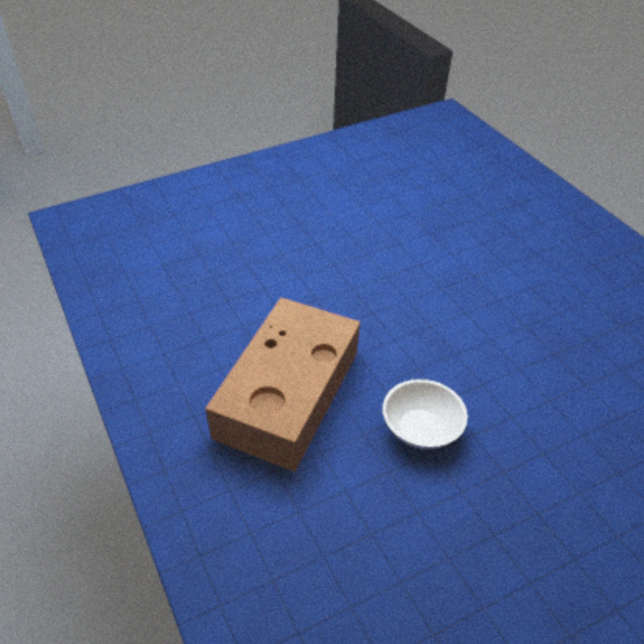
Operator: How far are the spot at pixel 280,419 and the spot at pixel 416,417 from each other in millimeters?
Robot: 176 mm.
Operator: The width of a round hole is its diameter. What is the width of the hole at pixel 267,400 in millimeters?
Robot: 41 mm.
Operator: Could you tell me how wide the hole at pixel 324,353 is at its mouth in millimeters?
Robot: 31 mm.
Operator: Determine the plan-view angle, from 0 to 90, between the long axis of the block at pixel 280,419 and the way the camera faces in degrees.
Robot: 21°.
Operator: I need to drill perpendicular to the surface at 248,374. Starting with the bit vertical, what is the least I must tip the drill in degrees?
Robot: 0°.
